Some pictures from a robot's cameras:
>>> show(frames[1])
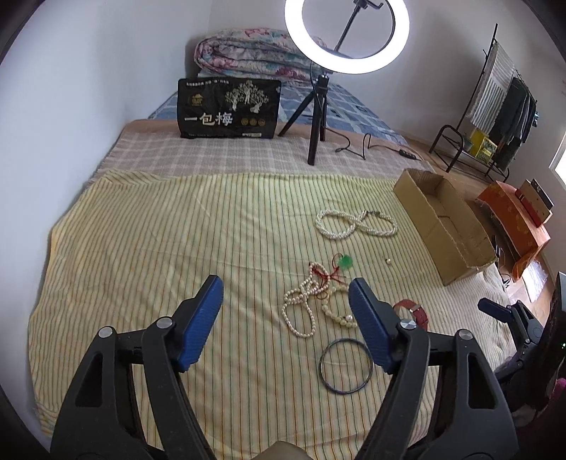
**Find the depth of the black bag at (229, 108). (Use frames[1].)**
Approx. 0.432m

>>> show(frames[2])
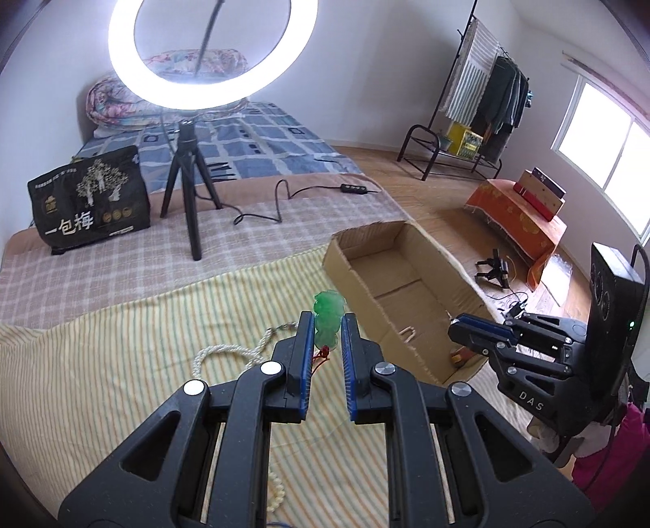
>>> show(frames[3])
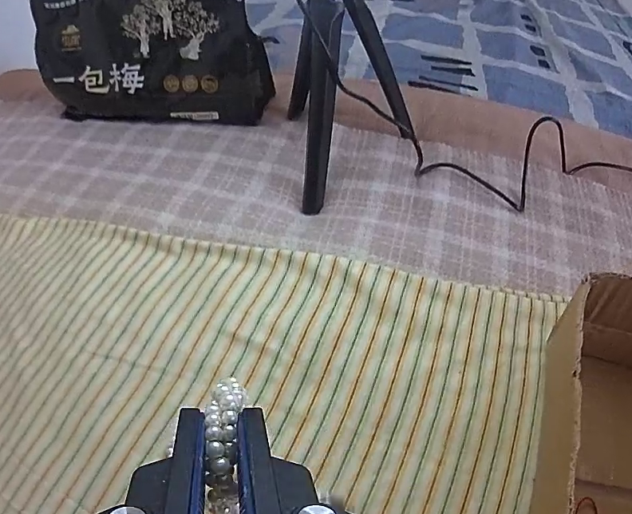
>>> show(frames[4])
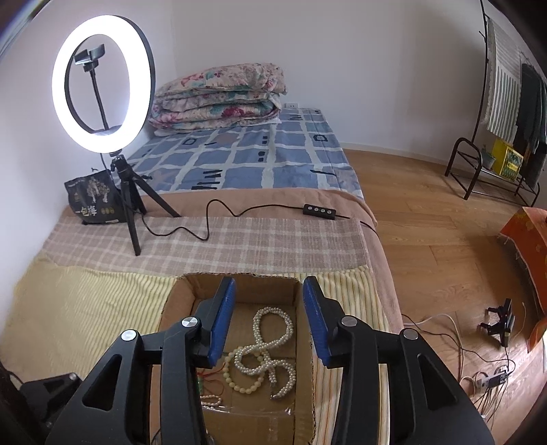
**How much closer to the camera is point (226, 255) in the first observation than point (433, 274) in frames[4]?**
0.373m

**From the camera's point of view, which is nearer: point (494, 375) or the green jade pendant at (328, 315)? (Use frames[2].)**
The green jade pendant at (328, 315)

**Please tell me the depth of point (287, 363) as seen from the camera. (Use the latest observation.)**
Approx. 0.222m

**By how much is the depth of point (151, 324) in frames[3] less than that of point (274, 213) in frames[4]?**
0.163m

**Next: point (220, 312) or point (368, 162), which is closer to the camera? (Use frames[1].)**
Point (220, 312)

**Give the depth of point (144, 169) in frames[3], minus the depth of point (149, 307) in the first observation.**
0.196m

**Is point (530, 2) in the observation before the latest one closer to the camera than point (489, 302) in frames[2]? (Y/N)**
N

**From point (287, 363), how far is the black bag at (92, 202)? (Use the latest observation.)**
Approx. 0.580m

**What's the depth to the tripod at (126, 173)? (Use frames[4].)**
Approx. 0.331m

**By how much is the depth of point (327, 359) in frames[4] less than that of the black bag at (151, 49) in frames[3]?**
0.345m

